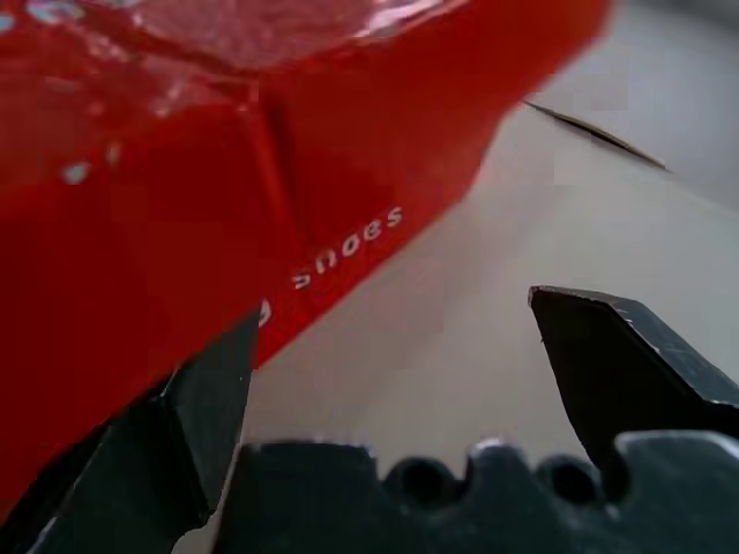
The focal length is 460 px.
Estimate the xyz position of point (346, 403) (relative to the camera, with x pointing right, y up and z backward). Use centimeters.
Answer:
(-0.5, -3.9, -14.1)

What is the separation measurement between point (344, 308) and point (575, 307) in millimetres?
70

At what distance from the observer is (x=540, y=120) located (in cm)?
24.0

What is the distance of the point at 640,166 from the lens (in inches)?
8.95

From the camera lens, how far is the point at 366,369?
0.148 meters

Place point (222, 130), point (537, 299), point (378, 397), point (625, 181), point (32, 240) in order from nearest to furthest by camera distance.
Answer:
point (32, 240) < point (222, 130) < point (537, 299) < point (378, 397) < point (625, 181)

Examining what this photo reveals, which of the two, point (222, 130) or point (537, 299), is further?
point (537, 299)

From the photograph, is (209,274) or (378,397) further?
(378,397)

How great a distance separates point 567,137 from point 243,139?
21.0cm

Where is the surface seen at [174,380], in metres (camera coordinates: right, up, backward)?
(-0.028, -0.015, -0.066)

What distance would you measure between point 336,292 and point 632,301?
0.073m

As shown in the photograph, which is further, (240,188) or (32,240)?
(240,188)

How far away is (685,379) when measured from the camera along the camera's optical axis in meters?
0.062

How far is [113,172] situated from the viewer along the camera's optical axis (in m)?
0.055

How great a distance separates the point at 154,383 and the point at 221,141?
1.51 inches

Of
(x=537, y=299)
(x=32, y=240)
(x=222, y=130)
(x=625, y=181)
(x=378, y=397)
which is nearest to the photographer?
(x=32, y=240)

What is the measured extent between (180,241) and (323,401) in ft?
0.285

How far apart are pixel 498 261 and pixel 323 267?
95 mm

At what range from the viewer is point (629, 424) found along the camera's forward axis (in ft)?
0.241

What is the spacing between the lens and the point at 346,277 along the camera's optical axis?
0.128 m

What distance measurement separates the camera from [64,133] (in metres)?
0.058

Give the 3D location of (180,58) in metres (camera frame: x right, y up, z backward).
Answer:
(-0.029, 0.034, -0.071)

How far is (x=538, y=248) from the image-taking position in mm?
188
